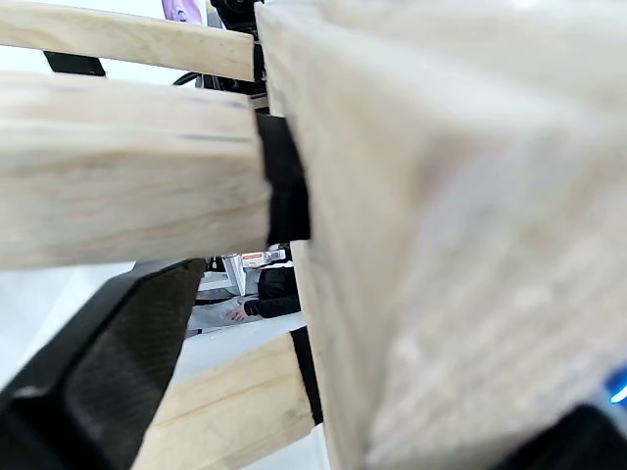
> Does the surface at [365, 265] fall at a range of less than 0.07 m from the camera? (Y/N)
Y.
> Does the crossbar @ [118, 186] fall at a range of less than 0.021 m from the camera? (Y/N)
N.
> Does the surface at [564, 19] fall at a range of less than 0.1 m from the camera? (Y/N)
Y.
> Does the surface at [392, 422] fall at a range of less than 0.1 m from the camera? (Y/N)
Y.
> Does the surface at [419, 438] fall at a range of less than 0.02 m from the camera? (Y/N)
N.
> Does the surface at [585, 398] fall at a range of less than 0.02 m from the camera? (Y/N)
N.
